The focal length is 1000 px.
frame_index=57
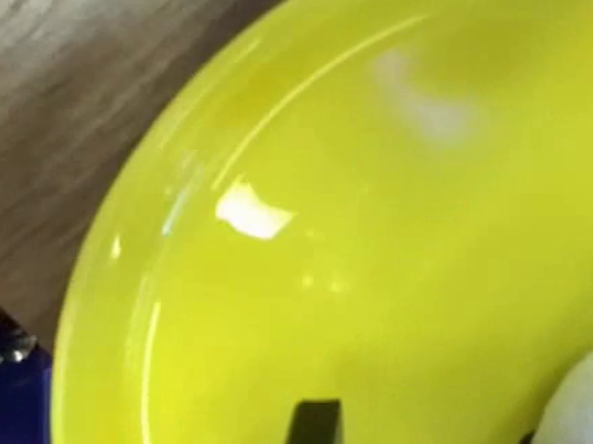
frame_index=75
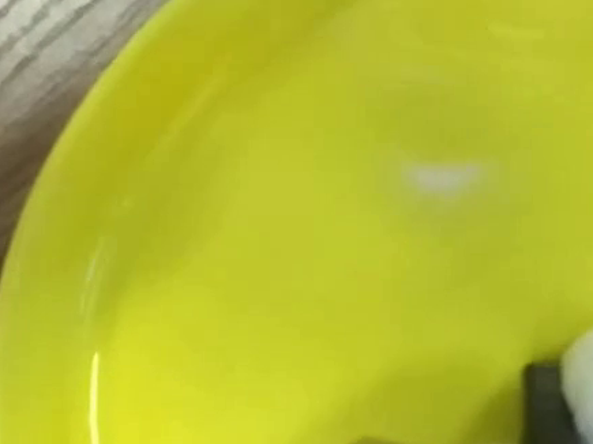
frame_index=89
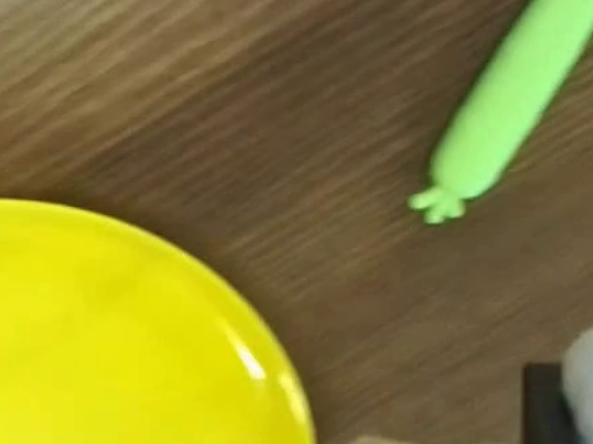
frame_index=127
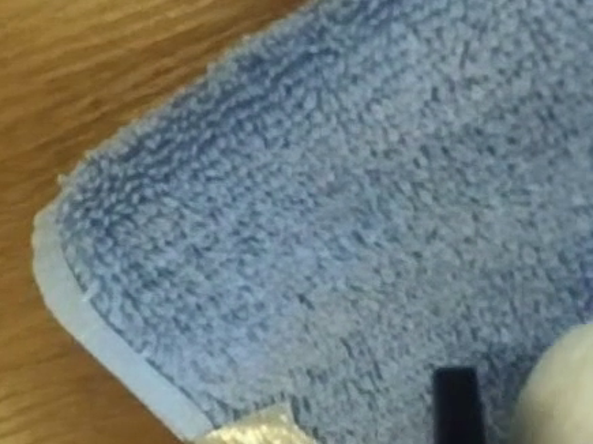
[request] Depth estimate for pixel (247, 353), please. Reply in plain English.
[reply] Pixel (247, 353) is at a depth of 19.2 cm.
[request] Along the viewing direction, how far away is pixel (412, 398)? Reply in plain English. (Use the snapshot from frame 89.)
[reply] Looking through the camera, pixel (412, 398) is about 34.5 cm away.
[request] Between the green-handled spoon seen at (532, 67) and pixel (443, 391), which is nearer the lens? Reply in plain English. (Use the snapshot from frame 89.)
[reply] Weighing pixel (443, 391) against the green-handled spoon seen at (532, 67) for camera distance, the nearer is the green-handled spoon seen at (532, 67).
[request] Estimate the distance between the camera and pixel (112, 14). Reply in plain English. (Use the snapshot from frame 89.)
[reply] The estimated depth of pixel (112, 14) from the camera is 30.4 cm.
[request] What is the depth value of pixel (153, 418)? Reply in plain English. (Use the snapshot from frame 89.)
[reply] The distance between the lens and pixel (153, 418) is 33.6 cm.
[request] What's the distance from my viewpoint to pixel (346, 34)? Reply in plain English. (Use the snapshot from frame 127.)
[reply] Pixel (346, 34) sits 17.8 cm from the camera.
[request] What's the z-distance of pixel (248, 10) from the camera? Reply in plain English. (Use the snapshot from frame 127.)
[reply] The camera sees pixel (248, 10) at a depth of 20.1 cm.
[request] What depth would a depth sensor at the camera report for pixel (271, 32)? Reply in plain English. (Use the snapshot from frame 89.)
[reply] The camera's distance to pixel (271, 32) comes out to 30.7 cm.
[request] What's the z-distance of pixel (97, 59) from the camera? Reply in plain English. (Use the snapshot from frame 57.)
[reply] The distance from the camera to pixel (97, 59) is 17.8 cm.
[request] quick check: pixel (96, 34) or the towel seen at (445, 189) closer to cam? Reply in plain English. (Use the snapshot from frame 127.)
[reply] Weighing pixel (96, 34) against the towel seen at (445, 189) for camera distance, the nearer is the towel seen at (445, 189).
